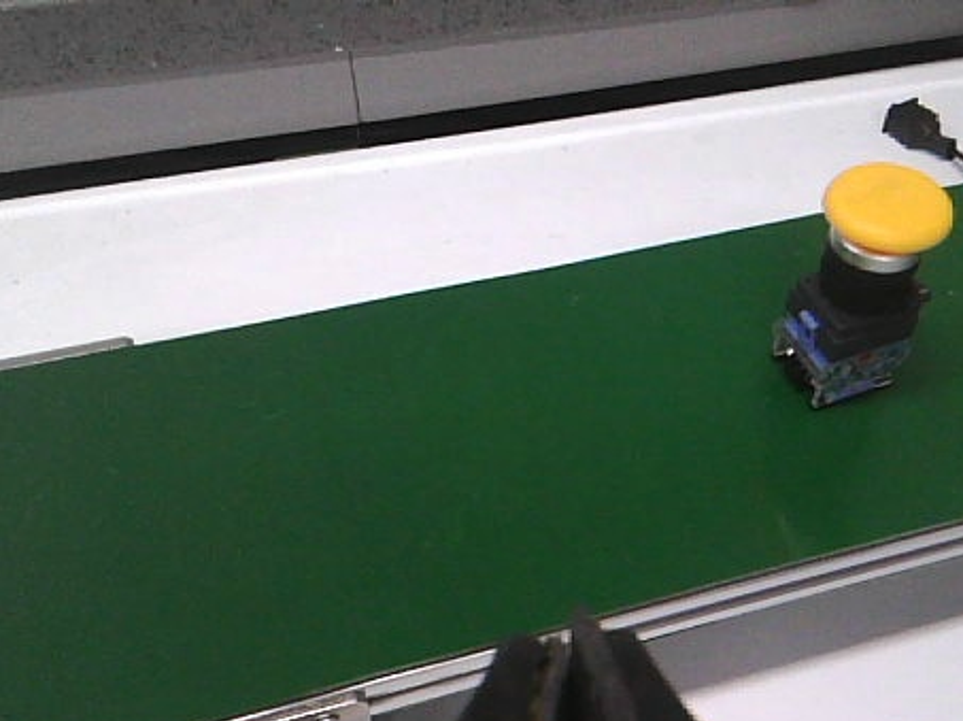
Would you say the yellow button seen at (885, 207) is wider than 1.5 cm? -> Yes.
